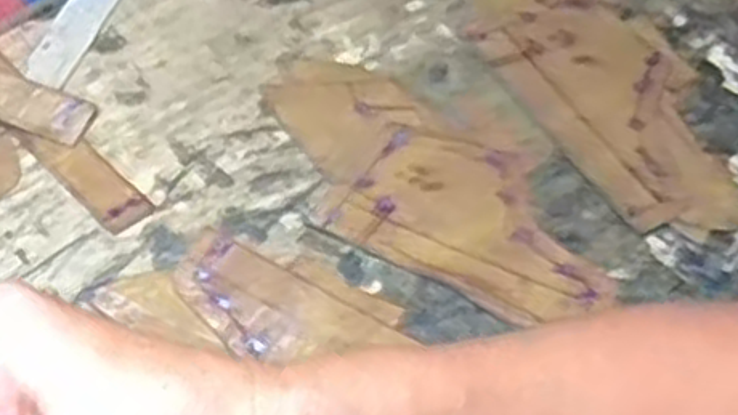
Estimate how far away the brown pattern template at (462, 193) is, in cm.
48.1
